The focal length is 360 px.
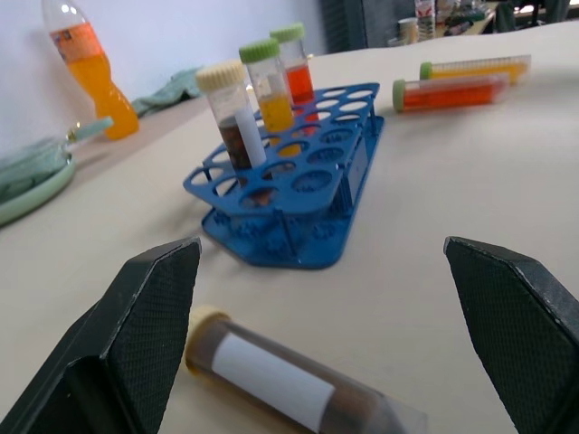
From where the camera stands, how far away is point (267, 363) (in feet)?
0.478

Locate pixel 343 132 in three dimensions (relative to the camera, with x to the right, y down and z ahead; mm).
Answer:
(43, -70, 293)

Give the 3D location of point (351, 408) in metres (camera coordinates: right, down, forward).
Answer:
(0.022, 0.067, 0.125)

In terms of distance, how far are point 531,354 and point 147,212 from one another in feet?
1.118

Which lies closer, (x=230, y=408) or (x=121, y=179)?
(x=230, y=408)

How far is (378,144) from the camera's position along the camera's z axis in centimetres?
35.8

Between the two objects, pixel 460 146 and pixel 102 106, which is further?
pixel 102 106

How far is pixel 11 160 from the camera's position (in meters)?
0.489

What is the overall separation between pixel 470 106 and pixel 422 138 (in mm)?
87

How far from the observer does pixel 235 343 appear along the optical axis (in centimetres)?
15.8

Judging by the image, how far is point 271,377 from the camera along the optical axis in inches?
5.55

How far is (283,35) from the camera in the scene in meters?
0.340

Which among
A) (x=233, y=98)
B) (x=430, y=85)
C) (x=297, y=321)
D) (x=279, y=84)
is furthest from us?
(x=430, y=85)

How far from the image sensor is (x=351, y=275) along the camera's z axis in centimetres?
21.6

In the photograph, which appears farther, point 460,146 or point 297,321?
point 460,146

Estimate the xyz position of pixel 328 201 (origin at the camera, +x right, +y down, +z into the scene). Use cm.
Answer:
(2.3, -1.0, 21.1)

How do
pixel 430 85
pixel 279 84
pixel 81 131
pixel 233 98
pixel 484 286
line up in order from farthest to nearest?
pixel 81 131 → pixel 430 85 → pixel 279 84 → pixel 233 98 → pixel 484 286

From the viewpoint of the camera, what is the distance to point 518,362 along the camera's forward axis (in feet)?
0.230

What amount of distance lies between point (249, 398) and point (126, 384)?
9.7 centimetres

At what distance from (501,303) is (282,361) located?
94 millimetres

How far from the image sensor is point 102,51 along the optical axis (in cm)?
57.3

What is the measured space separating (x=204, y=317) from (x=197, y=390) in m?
0.036

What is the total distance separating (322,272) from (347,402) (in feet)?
0.337
